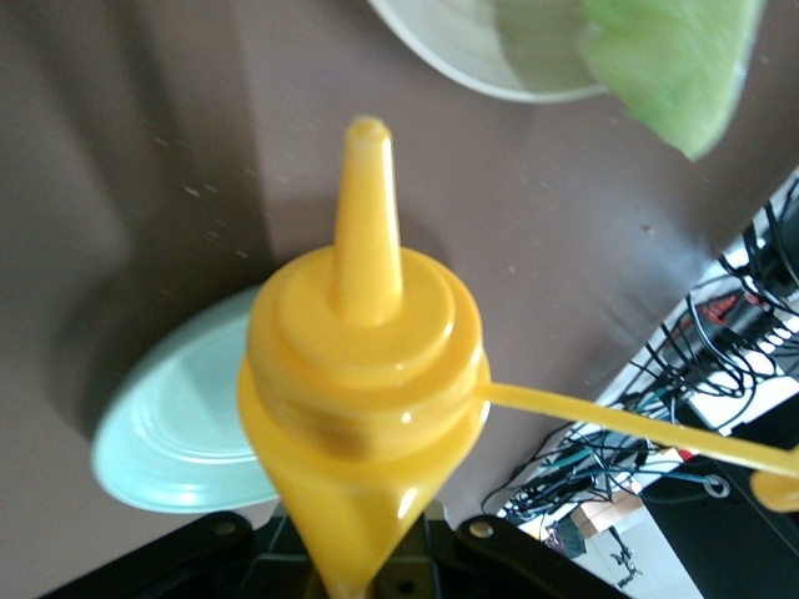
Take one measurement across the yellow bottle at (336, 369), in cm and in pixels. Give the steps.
Physical size ≈ 5.7 cm
Endpoints: (241, 417), (473, 301)
Apparent size = √((473 - 241)² + (417 - 301)²) = 259 px
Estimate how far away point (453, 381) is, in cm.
9.7
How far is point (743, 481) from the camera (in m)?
0.719
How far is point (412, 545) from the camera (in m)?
0.104
